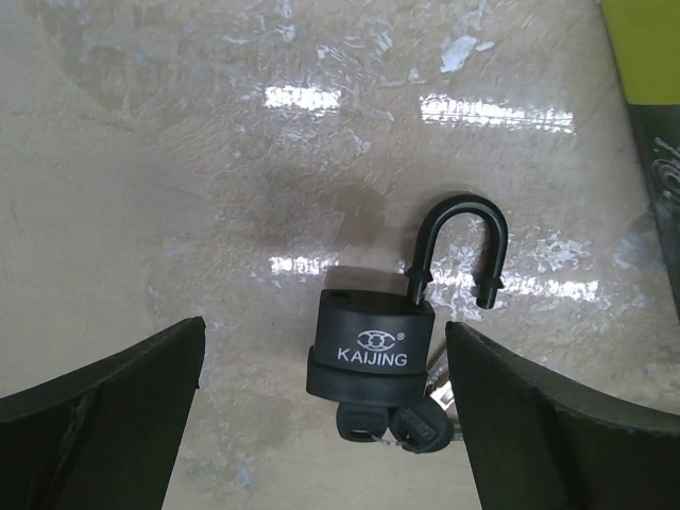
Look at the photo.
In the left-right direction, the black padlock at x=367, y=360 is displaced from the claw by 17 mm to the right.
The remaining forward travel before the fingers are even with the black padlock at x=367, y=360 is 9 mm.
